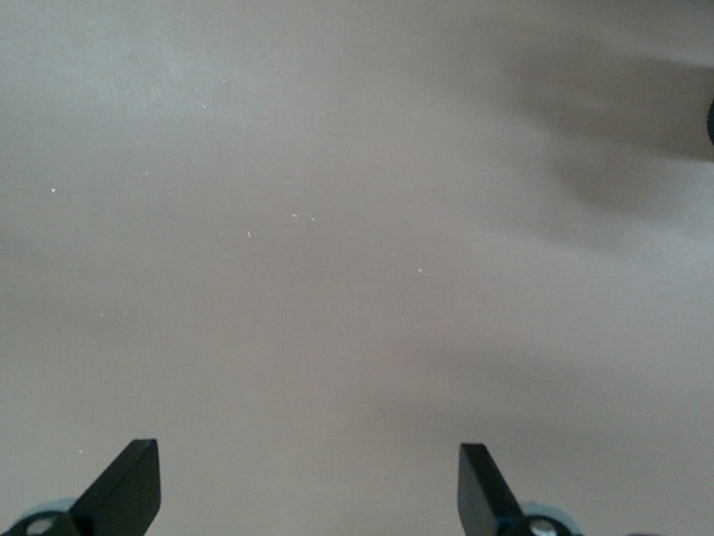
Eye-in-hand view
Looking through the camera, the spot at column 73, row 326 is about 22.6 inches away.
Going straight from the spot at column 590, row 250 to the spot at column 400, row 202 covers 8.6 inches.
The spot at column 400, row 202 lies at roughly 21.9 inches from the camera.
The camera sees the spot at column 429, row 97 at a depth of 21.2 inches.
In this image, the depth of the spot at column 611, row 153 is roughly 21.7 inches.
